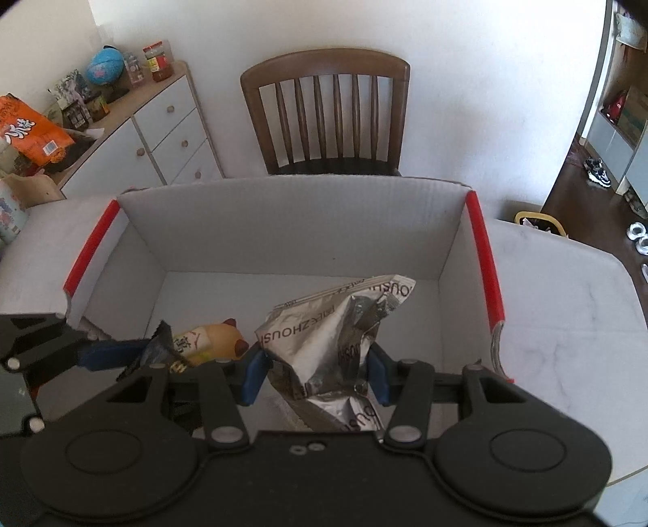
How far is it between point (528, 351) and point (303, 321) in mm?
208

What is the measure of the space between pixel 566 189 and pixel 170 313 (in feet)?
7.00

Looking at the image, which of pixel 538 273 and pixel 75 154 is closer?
pixel 538 273

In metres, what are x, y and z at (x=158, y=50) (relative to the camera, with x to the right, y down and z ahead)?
(-0.482, -0.688, 0.622)

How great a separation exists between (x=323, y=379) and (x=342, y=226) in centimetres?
12.3

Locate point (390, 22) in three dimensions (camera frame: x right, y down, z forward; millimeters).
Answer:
(187, -659, 554)

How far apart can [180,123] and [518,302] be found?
96.5cm

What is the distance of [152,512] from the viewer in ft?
0.10

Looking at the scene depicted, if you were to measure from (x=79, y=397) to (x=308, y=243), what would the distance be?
0.895ft

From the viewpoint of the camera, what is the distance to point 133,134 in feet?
1.99

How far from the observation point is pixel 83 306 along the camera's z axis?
172 millimetres

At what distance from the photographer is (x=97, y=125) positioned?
590 mm

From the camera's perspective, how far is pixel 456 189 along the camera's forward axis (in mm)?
168

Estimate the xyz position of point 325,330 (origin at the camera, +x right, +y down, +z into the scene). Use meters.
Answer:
(0.003, 0.021, 0.119)

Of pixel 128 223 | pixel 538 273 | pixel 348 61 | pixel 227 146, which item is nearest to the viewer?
pixel 128 223

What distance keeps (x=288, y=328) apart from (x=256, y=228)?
0.12 metres

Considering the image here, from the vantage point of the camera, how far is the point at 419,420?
0.203ft

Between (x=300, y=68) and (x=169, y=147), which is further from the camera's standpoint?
(x=169, y=147)

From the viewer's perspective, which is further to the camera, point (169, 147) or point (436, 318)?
point (169, 147)

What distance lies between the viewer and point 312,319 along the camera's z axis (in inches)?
4.94

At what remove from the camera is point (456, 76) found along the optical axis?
63.7cm

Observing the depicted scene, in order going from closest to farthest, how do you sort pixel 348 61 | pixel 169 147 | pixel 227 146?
pixel 348 61 → pixel 169 147 → pixel 227 146

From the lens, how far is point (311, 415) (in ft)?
0.40
